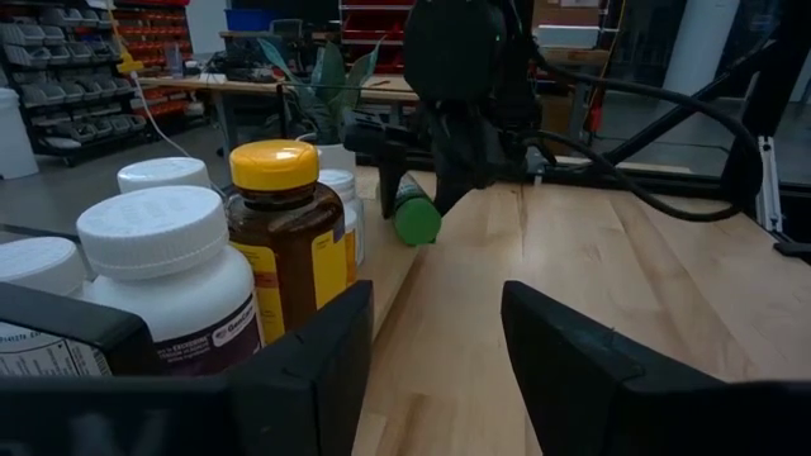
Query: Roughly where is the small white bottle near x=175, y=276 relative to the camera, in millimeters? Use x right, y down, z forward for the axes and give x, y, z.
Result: [-91, 18, 158]
